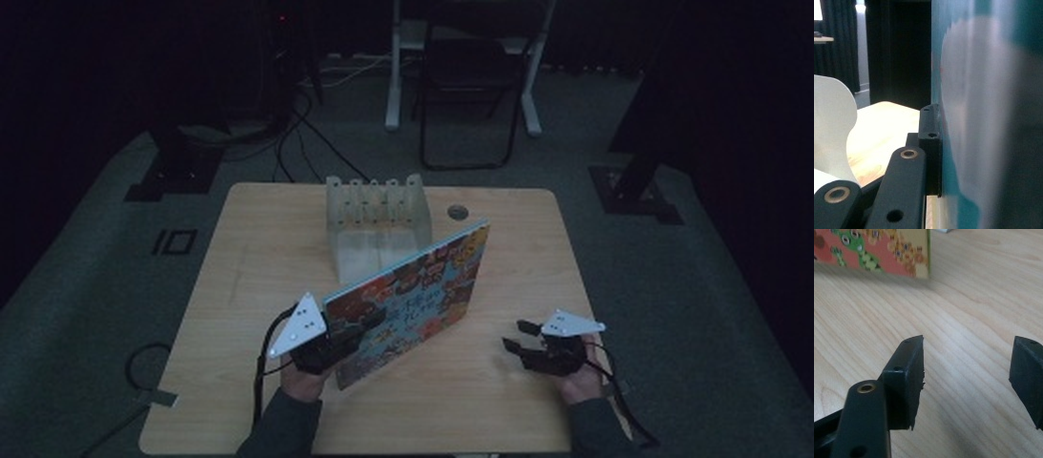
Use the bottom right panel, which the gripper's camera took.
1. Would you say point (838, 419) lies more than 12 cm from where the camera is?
No
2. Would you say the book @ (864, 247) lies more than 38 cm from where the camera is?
No
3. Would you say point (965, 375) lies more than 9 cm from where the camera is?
Yes
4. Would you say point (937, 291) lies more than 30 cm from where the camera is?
No
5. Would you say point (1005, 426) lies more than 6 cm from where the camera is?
Yes
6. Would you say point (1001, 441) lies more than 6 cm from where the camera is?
Yes
